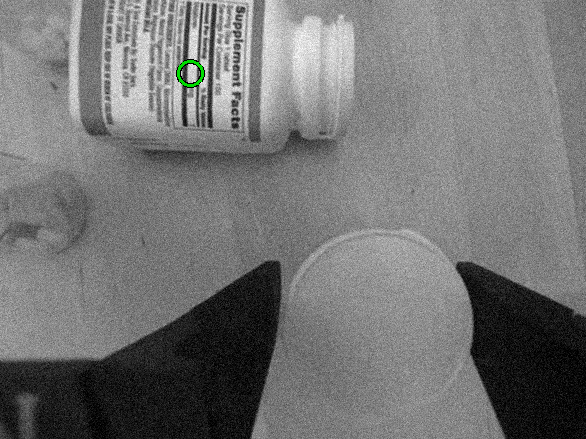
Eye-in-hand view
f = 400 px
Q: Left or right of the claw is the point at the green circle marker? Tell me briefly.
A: Should be left.
